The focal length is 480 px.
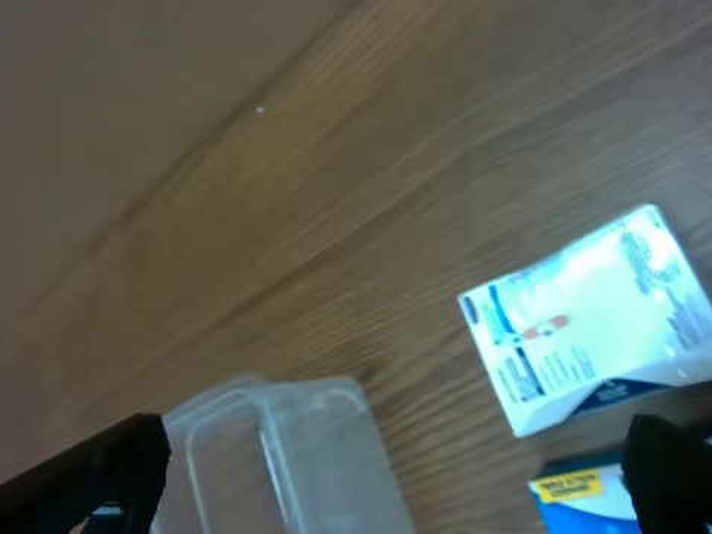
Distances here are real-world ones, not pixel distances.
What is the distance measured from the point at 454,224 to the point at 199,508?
1.116 feet

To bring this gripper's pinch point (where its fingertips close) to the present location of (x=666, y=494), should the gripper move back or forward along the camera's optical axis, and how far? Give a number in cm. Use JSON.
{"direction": "back", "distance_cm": 1.7}

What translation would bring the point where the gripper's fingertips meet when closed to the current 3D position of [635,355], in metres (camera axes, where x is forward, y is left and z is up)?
(0.114, -0.120, -0.005)

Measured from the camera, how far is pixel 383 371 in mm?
333

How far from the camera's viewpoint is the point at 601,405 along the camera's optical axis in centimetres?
21.7

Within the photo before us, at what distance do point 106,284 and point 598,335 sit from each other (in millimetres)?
517

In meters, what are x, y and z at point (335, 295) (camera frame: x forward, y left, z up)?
(0.361, 0.014, -0.021)

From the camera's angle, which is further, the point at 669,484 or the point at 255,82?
the point at 255,82

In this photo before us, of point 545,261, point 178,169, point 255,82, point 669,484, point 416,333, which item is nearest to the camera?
point 669,484

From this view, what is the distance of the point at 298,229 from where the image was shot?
1.266ft

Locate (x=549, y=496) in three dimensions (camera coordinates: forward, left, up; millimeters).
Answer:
(237, -98, -116)

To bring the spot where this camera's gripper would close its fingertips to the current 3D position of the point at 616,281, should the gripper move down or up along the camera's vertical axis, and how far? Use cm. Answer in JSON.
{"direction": "up", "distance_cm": 2.8}

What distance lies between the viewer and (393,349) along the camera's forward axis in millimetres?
329

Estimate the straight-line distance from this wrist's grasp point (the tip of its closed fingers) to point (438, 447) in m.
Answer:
0.23

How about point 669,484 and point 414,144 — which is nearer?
point 669,484

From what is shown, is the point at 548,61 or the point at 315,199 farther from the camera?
the point at 315,199

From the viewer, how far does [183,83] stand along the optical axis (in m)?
0.40

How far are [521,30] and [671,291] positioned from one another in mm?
180

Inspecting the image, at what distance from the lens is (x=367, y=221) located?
34.7 centimetres

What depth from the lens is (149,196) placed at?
1.676ft

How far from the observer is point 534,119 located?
27.8 cm

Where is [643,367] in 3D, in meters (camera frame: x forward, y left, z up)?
(0.207, -0.129, -0.045)

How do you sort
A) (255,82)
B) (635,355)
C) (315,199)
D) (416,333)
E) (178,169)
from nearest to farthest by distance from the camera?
(635,355) → (416,333) → (315,199) → (255,82) → (178,169)

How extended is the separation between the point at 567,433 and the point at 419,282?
0.416 ft

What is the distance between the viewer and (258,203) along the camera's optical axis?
0.41 meters

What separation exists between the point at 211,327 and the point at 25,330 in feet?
1.27

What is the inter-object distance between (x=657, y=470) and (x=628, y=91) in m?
0.23
